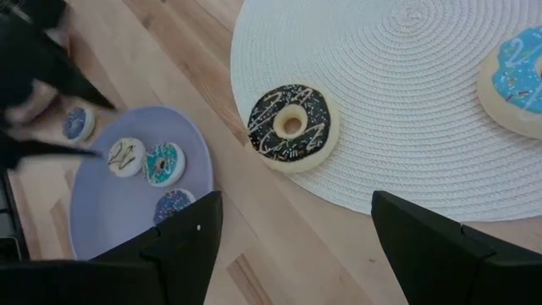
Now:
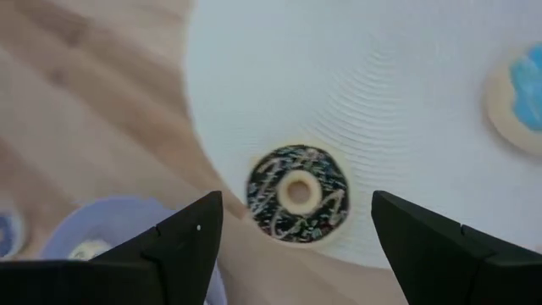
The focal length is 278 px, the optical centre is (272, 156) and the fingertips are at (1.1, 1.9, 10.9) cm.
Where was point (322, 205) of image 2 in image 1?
[304, 133]
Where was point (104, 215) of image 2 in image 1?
[145, 119]
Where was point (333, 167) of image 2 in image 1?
[321, 104]
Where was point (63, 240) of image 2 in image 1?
[111, 137]
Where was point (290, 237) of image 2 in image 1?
[272, 154]
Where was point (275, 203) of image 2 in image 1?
[269, 126]
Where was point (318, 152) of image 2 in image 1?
[312, 91]
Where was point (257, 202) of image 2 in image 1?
[255, 123]
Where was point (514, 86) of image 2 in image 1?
[499, 61]
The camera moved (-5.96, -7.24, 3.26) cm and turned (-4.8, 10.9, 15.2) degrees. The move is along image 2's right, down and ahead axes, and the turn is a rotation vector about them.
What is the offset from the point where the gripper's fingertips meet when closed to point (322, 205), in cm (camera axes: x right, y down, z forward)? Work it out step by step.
In image 1: (304, 133)
Lens distortion: small
Without the rotation = (304, 133) rotated by (4.8, -10.9, -15.2) degrees = (241, 109)
Disparity in y = 109 - 205 = -96 px
Pixels from centre = 109 - 156 = -47 px
Depth = (focal length * move down - pixels from centre * move ahead) / disparity = (278 * (-7.24) - (-47) * 3.26) / (-96) = (-2012.72 - (-153.22)) / (-96) = -1859.5 / (-96) = 19.4 cm
Right of the camera = (x - centre x) * depth / focal length = (322 - 272) * 19.4 / 278 = 3.5 cm
Down from the camera = (y - centre y) * depth / focal length = (205 - 156) * 19.4 / 278 = 3.4 cm
Offset = (right, down, depth) - fingertips = (3.5, 3.4, 19.4) - (1.1, 1.9, 10.9) = (2.4, 1.5, 8.5) cm
Is that point where the fingertips would close? no
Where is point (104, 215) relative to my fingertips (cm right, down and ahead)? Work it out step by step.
In image 1: (145, 119)
Lens distortion: small
Without the rotation = (145, 119) rotated by (4.8, -10.9, -15.2) degrees = (63, 136)
Disparity in y = 136 - 215 = -79 px
Pixels from centre = 136 - 156 = -20 px
Depth = (focal length * move down - pixels from centre * move ahead) / disparity = (278 * (-7.24) - (-20) * 3.26) / (-79) = (-2012.72 - (-65.2)) / (-79) = -1947.52 / (-79) = 24.7 cm
Right of the camera: about -15.1 cm
Down from the camera: about 5.3 cm
Offset = (right, down, depth) - fingertips = (-15.1, 5.3, 24.7) - (1.1, 1.9, 10.9) = (-16.2, 3.4, 13.8) cm
Is that point where the fingertips would close? no
